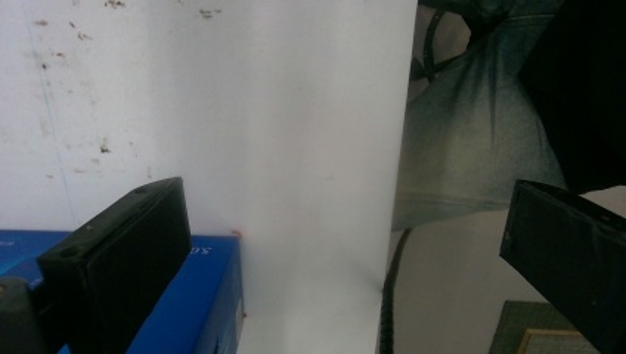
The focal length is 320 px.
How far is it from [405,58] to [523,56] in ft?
0.708

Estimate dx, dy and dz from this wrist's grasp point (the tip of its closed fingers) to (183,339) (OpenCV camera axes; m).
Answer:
(-0.087, 0.089, 0.075)

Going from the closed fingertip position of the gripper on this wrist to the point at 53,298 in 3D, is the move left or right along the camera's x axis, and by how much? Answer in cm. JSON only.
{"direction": "left", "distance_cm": 5.6}

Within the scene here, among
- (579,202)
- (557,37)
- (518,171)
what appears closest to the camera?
(579,202)

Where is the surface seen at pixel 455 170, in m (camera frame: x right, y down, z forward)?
(0.178, -0.009, 0.401)

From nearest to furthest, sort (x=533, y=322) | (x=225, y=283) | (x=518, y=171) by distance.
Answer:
(x=225, y=283)
(x=518, y=171)
(x=533, y=322)

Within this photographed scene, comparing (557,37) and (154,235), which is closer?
(154,235)

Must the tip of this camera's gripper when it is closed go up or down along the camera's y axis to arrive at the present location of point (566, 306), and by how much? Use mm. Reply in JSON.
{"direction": "down", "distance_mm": 22}

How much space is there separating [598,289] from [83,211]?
0.352m

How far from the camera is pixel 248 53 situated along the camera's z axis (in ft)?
0.832

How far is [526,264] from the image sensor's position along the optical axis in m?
0.084

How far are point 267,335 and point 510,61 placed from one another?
424 millimetres

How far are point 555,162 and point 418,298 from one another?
2.877 feet

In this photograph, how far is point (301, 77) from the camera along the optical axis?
0.853 ft

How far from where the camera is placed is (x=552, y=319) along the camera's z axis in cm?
118.4

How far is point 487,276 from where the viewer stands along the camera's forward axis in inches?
44.11

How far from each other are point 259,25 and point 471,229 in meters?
1.029

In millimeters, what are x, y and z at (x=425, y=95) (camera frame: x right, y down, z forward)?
(155, -113, 441)

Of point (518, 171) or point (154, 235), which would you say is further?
point (518, 171)

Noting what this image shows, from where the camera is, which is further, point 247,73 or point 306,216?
point 306,216

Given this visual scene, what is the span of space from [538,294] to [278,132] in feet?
4.264

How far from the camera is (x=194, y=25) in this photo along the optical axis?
246mm

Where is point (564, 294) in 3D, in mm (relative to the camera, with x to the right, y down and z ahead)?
(58, 27, 73)

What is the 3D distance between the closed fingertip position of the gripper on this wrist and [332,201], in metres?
0.182

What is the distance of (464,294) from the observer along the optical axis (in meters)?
1.139

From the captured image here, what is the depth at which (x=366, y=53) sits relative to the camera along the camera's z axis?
0.256m

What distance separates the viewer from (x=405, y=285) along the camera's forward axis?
43.75 inches
